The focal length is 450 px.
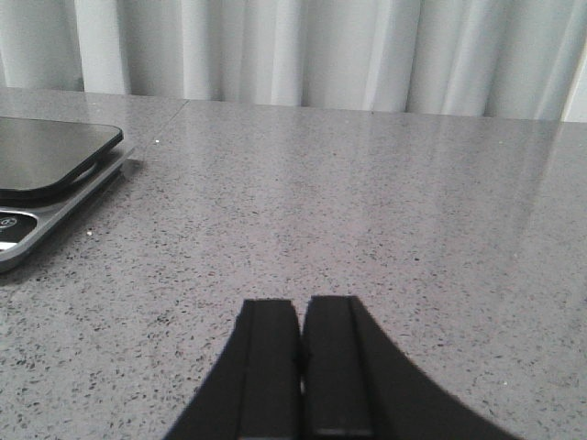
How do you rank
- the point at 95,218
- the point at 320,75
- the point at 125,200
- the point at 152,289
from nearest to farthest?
the point at 152,289 → the point at 95,218 → the point at 125,200 → the point at 320,75

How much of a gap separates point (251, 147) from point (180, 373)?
326 millimetres

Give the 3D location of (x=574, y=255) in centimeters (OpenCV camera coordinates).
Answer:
(20.5, 3.3, 33.0)

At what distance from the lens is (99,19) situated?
2.073ft

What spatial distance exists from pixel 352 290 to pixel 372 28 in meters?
0.505

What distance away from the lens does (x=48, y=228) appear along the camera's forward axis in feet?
0.924

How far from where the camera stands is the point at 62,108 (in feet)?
1.925

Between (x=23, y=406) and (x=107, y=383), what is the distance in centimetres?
3.3

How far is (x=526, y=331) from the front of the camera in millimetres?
251

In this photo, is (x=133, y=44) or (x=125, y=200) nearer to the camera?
(x=125, y=200)

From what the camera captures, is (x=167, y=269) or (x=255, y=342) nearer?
(x=255, y=342)

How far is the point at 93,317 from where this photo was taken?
23.9cm

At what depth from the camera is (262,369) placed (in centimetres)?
8.1

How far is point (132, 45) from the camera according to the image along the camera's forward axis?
2.166 feet

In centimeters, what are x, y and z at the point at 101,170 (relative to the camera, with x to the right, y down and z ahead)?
(-15.0, -3.1, 35.9)

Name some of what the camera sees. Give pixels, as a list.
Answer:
- scale [46, 160]

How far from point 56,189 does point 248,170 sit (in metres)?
0.181

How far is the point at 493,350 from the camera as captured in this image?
0.773ft
